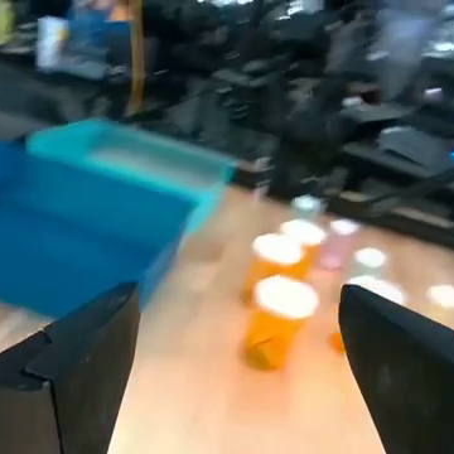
<question>How much more forward travel do the fingers need to be level with the white cap at pixel (288, 298), in centimeters?</question>
<answer>19.4</answer>
<question>Is the white cap at pixel (288, 298) on the gripper's right or left side?</question>
<answer>right</answer>
